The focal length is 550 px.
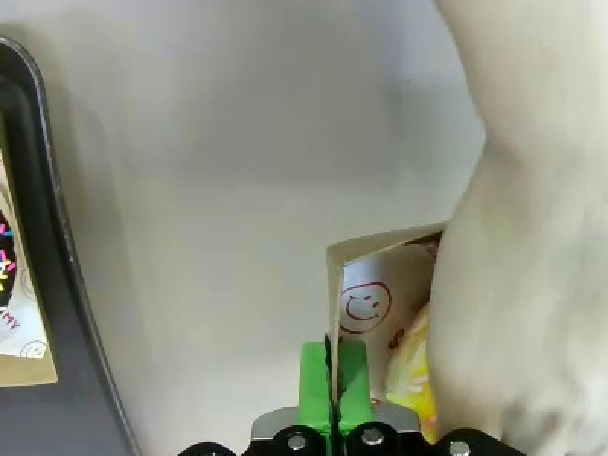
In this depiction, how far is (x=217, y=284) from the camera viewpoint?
297mm

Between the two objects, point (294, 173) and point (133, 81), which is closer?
point (133, 81)

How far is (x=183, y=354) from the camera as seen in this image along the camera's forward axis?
310mm

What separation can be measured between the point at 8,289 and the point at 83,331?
0.061m

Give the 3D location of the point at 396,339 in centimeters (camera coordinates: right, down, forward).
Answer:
(2.7, 3.3, 16.1)

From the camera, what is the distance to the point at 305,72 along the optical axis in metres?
0.265

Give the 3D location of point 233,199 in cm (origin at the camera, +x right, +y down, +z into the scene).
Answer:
(-3.6, -1.5, 28.2)

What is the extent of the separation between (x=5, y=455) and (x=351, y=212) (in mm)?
283

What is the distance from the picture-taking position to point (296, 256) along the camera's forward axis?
298 millimetres

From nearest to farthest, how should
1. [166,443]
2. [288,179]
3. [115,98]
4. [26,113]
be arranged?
[26,113] < [115,98] < [288,179] < [166,443]

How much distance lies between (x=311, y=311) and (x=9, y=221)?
16.9cm

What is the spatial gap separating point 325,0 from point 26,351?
0.239 metres

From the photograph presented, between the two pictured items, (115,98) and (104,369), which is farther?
(104,369)

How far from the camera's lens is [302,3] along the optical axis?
0.829 ft

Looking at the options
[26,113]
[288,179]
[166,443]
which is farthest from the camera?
[166,443]

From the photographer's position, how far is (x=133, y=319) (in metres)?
0.298

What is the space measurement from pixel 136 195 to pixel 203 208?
35 millimetres

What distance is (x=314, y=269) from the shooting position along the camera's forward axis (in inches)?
11.91

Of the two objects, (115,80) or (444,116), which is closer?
(115,80)

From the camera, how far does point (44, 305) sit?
0.926ft

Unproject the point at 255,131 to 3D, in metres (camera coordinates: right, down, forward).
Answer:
(-0.025, -0.048, 0.272)

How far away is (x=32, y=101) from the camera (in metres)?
0.225

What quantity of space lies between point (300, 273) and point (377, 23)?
13.8cm
